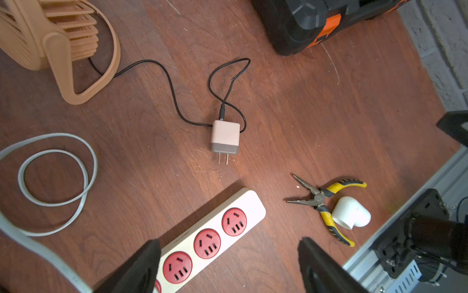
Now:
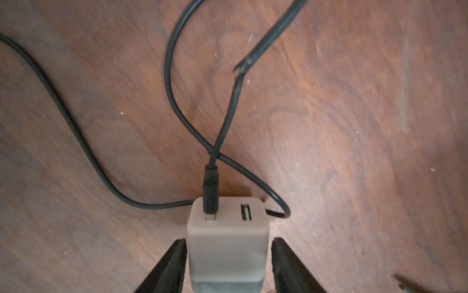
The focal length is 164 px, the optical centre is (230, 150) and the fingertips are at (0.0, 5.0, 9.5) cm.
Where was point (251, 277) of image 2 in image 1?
[234, 143]
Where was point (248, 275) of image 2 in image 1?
[232, 142]
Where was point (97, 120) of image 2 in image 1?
[181, 92]
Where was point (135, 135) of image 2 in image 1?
[193, 99]
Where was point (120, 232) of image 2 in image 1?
[177, 138]
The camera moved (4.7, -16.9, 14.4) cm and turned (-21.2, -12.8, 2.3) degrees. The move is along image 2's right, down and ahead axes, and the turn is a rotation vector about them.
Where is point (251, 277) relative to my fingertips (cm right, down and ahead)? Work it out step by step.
Same point in image 1: (234, 143)
Lens distortion: small
Corrected for the turn = (234, 143) rotated by (21.2, 12.8, -2.3) degrees = (272, 76)
Disparity in y = 76 - 277 = -201 px
Pixels from centre = 76 - 150 = -74 px
Depth = (focal length * move down - pixels from centre * move ahead) / disparity = (164 * (-16.9) - (-74) * 14.4) / (-201) = (-2771.6 - (-1065.6)) / (-201) = -1706 / (-201) = 8.5 cm
Right of the camera ~ 1.1 cm
Down from the camera ~ 6.2 cm
Offset = (right, down, depth) - fingertips = (1.1, 6.2, 8.5) - (0.0, 5.0, 9.5) = (1.1, 1.2, -1.0) cm
Is that point where the fingertips would close? yes
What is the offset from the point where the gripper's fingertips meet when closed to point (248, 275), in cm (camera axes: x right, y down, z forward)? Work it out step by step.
Same point in image 1: (232, 142)
Lens distortion: small
Corrected for the turn = (232, 142) rotated by (21.2, 12.8, -2.3) degrees = (270, 75)
Disparity in y = 75 - 275 = -200 px
Pixels from centre = 75 - 150 = -75 px
Depth = (focal length * move down - pixels from centre * move ahead) / disparity = (164 * (-16.9) - (-75) * 14.4) / (-200) = (-2771.6 - (-1080)) / (-200) = -1691.6 / (-200) = 8.5 cm
Right of the camera ~ 0.9 cm
Down from the camera ~ 6.1 cm
Offset = (right, down, depth) - fingertips = (0.9, 6.1, 8.5) - (0.0, 5.0, 9.5) = (0.9, 1.1, -1.0) cm
Is that point where the fingertips would close? yes
